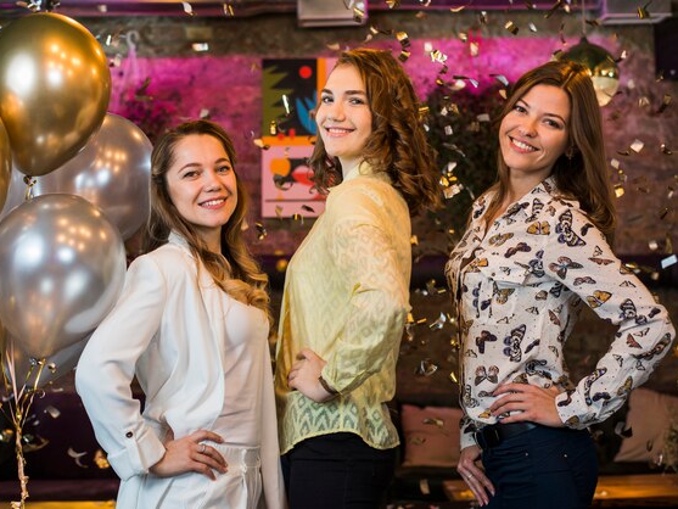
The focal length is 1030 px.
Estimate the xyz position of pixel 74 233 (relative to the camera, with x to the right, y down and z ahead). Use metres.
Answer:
(-0.57, -0.05, 2.21)

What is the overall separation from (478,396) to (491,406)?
42 millimetres

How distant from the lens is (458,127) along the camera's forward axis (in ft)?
20.2

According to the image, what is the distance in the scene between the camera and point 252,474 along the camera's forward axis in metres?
2.19

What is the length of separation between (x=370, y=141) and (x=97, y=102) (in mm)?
616

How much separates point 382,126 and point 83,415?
167 inches

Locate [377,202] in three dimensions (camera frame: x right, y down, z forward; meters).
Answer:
(0.08, -0.11, 2.18)

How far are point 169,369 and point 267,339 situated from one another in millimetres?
245

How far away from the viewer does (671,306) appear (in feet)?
21.5

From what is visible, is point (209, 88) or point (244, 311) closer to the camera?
point (244, 311)

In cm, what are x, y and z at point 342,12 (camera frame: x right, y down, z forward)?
(2, -146, 624)

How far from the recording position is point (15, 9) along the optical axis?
614cm

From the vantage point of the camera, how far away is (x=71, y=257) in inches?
86.4

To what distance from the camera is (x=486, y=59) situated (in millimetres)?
6372

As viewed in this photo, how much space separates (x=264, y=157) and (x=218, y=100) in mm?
474

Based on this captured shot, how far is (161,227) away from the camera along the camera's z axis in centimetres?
229

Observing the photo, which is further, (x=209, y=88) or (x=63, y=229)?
(x=209, y=88)

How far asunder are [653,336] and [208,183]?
1.01 metres

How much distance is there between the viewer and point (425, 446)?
590 centimetres

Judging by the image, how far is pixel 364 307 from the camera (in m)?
2.05

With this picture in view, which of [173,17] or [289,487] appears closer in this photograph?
[289,487]
